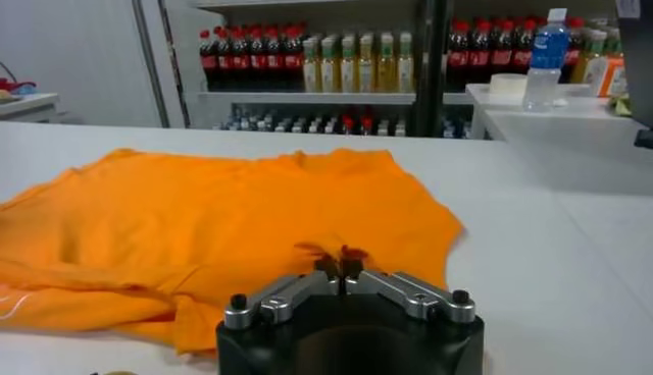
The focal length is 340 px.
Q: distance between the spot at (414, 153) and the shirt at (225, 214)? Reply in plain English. Measured point to point, the spot at (414, 153) and the shirt at (225, 214) are 30.6 centimeters apart.
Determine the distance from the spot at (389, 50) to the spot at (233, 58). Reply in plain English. A straight line from the spot at (389, 50) to the spot at (233, 58) would be 60.2 centimeters long.
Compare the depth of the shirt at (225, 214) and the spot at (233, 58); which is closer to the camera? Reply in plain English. Between the shirt at (225, 214) and the spot at (233, 58), the one more in the foreground is the shirt at (225, 214).
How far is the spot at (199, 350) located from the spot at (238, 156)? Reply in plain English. The vector from the spot at (199, 350) to the spot at (238, 156) has a length of 37.4 centimeters.
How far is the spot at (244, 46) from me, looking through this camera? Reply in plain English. The camera depth at the spot at (244, 46) is 130.1 centimeters.
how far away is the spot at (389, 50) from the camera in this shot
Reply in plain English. Along the camera's viewing axis, the spot at (389, 50) is 121.1 centimeters out.
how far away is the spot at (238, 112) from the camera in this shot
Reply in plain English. Looking through the camera, the spot at (238, 112) is about 169.1 centimeters away.
